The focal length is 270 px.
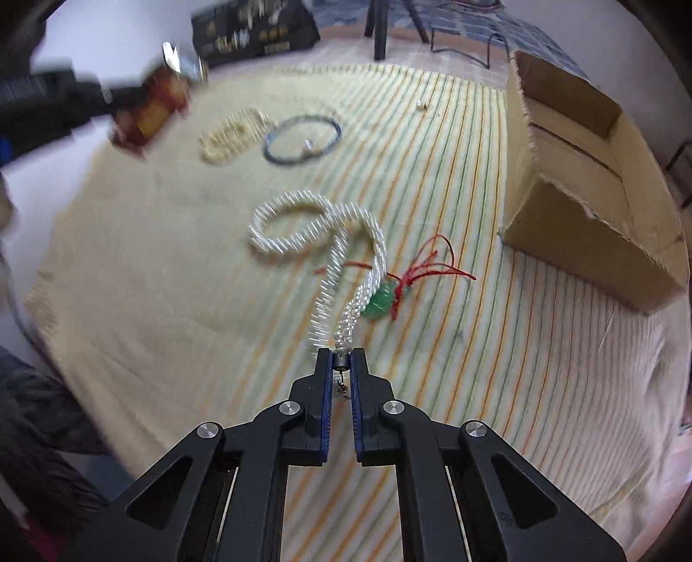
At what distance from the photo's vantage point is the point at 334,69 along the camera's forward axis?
26.1cm

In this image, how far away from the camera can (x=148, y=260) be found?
0.632 feet

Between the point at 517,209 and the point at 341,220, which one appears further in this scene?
the point at 341,220

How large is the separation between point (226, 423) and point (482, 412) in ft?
0.497

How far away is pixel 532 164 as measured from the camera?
10.1 cm

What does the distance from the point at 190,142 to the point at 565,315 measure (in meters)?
0.397

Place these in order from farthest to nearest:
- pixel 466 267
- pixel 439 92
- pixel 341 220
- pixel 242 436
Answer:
pixel 439 92
pixel 341 220
pixel 466 267
pixel 242 436

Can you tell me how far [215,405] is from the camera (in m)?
0.143

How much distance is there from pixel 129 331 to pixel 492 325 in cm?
27.2

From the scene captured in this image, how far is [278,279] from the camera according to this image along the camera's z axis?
16.6 centimetres

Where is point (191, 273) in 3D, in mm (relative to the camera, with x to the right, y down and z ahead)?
(-113, -10, 179)

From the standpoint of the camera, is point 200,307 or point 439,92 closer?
point 200,307

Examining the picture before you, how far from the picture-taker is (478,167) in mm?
176

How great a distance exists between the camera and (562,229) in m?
0.105

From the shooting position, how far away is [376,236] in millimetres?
164

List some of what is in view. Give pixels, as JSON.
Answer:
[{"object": "white pearl necklace", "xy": [303, 225]}]

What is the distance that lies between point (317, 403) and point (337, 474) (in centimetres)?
8.2

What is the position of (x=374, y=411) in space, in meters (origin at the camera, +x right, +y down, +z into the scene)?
(0.010, 0.038, 0.074)
